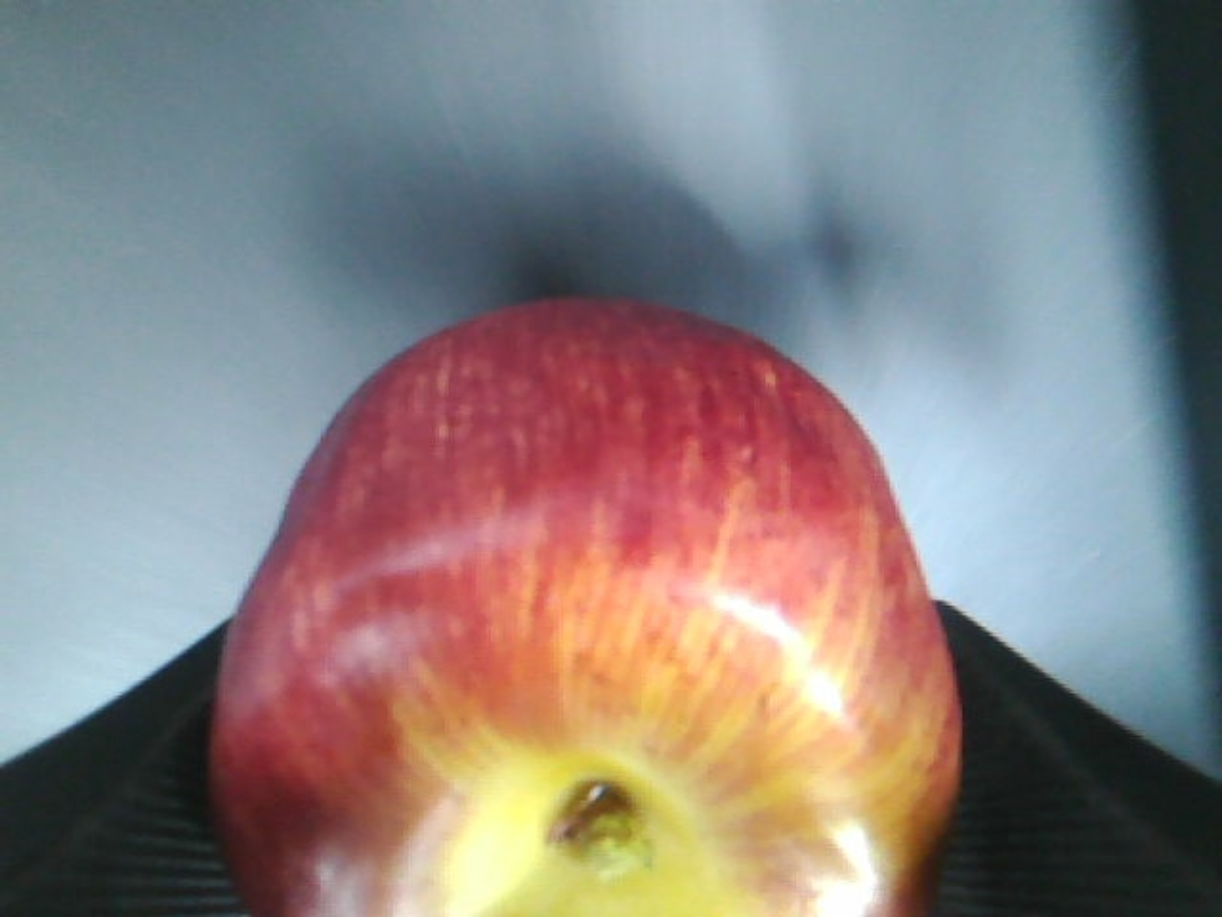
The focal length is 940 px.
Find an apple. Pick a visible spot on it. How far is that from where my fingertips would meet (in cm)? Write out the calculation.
Where the fingertips would meet: pixel (614, 660), depth ≈ 12.0 cm
Apple: pixel (587, 640), depth ≈ 7.6 cm
Ahead = object depth − fingertip depth = 7.6 − 12.0 = -4.4 cm
Right of the fingertips ≈ -0.2 cm
Down from the fingertips ≈ -1.3 cm
Distance = √(ahead² + right² + down²) = √((-4.4)² + (-0.2)² + (-1.3)²) = 4.6 cm
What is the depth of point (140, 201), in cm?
16.1
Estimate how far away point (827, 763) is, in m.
0.09
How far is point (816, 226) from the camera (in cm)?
16.0
